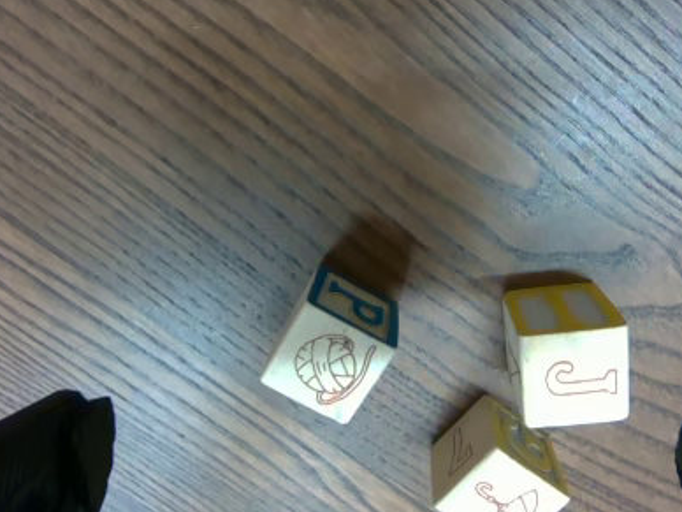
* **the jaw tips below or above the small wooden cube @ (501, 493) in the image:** above
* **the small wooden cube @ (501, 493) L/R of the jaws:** right
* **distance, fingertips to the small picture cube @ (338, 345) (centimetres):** 6.7
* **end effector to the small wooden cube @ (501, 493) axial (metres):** 0.049
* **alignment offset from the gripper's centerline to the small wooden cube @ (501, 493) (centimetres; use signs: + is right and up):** (4.0, -7.8)
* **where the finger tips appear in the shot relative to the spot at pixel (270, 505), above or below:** above
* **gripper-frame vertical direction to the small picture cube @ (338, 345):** down
